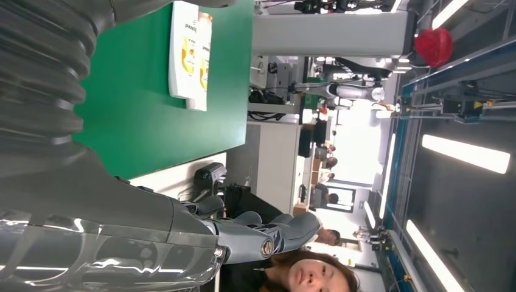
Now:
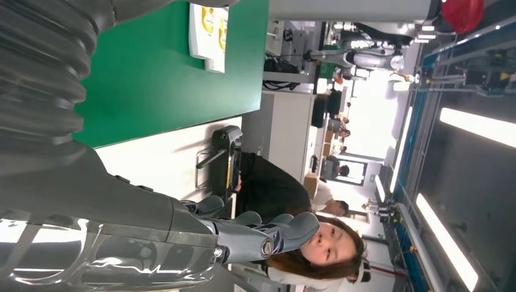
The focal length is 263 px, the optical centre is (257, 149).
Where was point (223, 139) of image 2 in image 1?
[206, 179]
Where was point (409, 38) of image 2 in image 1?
[388, 71]
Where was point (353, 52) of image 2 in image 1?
[335, 84]
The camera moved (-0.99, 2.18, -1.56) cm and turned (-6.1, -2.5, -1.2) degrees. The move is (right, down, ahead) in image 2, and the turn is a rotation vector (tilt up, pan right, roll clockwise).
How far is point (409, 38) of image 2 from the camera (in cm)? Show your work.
Match in image 1: (388, 71)
Lens distortion: small
Corrected for the turn = (388, 71) rotated by (6.1, 2.5, 1.2) degrees = (410, 40)
Shift in y = 40 - 38 = 2 px, too small to triangulate
Estimated depth ≈ 146.5 cm
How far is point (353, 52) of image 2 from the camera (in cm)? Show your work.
Match in image 1: (335, 84)
Lens distortion: small
Corrected for the turn = (335, 84) rotated by (6.1, 2.5, 1.2) degrees = (352, 54)
Shift in y = 54 - 52 = 2 px, too small to triangulate
Estimated depth ≈ 159.4 cm
